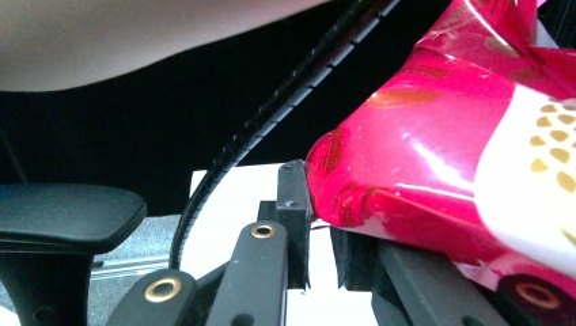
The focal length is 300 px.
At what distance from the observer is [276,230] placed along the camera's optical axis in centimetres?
7.2

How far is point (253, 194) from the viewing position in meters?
0.37

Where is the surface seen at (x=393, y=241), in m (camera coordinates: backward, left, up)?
(-0.068, -0.025, -0.018)

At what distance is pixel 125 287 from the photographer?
1087mm

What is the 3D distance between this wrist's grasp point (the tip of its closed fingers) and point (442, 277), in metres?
0.06

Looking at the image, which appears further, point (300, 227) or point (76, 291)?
point (76, 291)

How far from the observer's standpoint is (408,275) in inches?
2.29

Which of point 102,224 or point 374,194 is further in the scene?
point 102,224

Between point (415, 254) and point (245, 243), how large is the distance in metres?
0.04

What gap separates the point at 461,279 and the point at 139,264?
1.35m

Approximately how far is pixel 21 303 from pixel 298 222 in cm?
39.0

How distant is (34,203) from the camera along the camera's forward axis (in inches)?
11.38

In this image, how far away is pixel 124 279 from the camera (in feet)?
3.67

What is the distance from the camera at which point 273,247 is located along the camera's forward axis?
65 millimetres

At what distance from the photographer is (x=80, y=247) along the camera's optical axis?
0.866 ft

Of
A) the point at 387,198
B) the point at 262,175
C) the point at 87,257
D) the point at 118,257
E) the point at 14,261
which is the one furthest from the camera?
the point at 118,257

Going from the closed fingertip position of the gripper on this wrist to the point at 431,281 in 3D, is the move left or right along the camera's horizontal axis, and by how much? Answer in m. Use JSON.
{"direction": "right", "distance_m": 0.019}

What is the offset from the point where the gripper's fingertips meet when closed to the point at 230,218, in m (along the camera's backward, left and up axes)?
(-0.211, 0.071, -0.051)

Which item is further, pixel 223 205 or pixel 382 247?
pixel 223 205

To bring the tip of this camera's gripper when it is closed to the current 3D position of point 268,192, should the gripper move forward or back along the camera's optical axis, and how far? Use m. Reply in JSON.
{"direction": "forward", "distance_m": 0.255}

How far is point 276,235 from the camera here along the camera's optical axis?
70 mm

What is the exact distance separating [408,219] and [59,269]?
1.250ft

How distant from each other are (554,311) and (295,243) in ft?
0.17

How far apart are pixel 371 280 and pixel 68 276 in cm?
37.1

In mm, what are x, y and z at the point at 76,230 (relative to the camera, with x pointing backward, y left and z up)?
(-269, 193, -61)

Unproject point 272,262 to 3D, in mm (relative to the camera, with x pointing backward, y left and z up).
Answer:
(-61, 3, -20)

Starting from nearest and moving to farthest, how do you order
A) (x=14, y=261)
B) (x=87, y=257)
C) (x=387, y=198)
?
(x=387, y=198) → (x=14, y=261) → (x=87, y=257)
